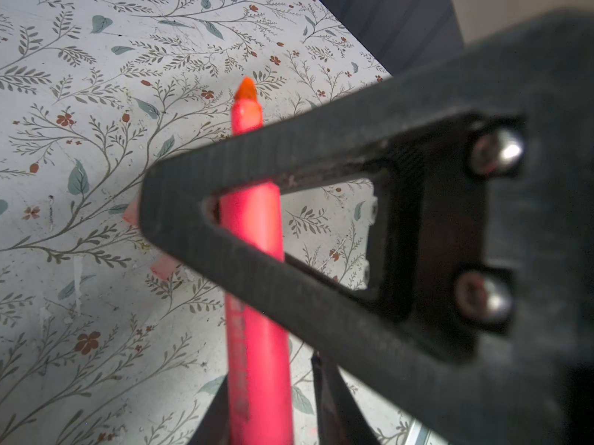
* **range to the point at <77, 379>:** 0.154 meters
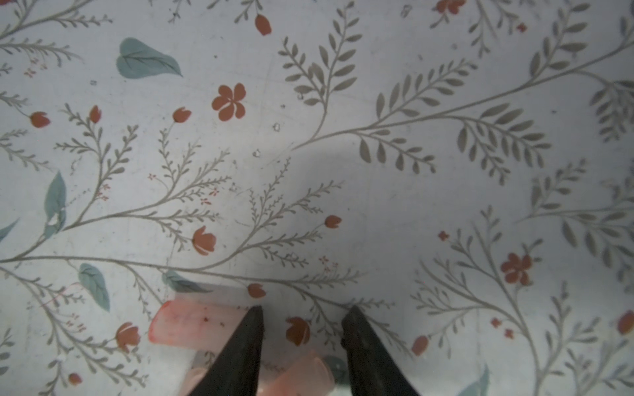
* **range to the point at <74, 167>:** 0.104 meters
